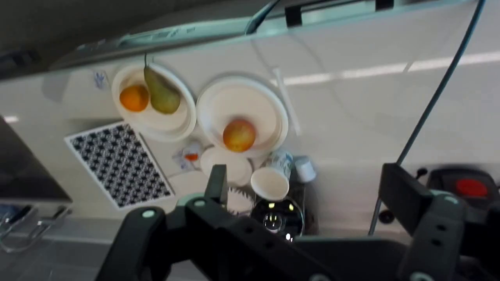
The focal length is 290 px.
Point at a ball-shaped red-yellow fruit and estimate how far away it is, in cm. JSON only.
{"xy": [239, 135], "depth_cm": 66.0}
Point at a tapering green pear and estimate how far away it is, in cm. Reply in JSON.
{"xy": [165, 95], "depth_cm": 67.8}
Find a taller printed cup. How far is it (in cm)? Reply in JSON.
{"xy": [280, 164], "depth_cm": 65.0}
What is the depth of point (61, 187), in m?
1.164
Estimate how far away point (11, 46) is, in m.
1.690
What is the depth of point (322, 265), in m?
0.075
